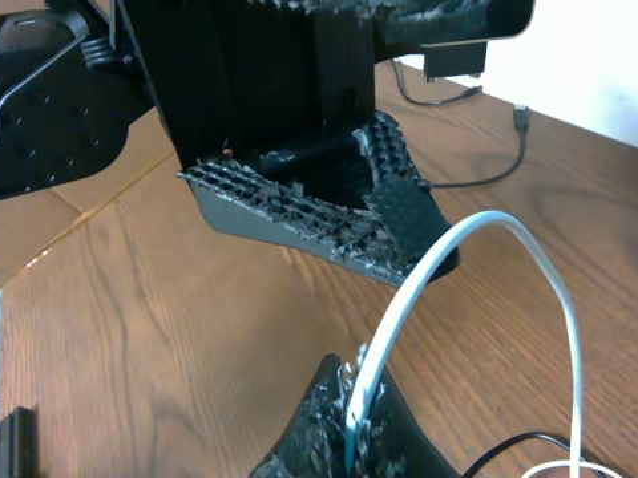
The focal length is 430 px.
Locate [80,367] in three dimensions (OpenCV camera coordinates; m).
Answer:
(-0.324, 0.175, 0.599)

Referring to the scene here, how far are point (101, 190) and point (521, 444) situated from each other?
32.06 inches

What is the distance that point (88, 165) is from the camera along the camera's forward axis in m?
0.184

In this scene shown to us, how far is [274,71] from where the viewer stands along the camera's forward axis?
0.130 m

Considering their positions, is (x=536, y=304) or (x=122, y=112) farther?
(x=536, y=304)

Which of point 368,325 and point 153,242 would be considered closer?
point 368,325

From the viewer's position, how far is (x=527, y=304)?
15.03 inches

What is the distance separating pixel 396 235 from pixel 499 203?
40.7 cm

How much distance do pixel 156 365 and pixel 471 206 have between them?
16.60 inches

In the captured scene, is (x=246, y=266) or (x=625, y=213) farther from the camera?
(x=246, y=266)

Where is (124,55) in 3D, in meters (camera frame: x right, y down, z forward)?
(-0.074, -0.070, 0.167)

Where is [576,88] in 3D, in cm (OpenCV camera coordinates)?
(27.5, -16.1, 44.4)

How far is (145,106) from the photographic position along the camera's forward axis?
0.182m

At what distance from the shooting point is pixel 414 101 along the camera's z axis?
0.633 meters

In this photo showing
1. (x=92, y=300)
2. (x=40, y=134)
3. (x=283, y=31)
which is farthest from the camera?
(x=92, y=300)

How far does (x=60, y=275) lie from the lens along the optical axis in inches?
30.29

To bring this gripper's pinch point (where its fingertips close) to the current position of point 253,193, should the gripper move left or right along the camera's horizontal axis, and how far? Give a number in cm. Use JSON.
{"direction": "left", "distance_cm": 2.2}

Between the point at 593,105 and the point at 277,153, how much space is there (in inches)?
17.51

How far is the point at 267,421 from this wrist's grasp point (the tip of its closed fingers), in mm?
367

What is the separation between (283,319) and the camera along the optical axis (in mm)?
495

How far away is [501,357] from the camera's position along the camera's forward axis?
0.365 metres

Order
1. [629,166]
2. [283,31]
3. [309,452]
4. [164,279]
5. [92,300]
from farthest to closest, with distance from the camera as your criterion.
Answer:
[92,300], [164,279], [629,166], [283,31], [309,452]

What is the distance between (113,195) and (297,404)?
627 millimetres

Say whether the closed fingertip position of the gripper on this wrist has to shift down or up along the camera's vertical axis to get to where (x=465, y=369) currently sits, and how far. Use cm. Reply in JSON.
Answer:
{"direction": "down", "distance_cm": 8.1}

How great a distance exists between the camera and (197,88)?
0.121 m

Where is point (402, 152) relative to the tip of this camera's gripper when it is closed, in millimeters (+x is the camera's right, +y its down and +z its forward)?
(20, -60, 31)
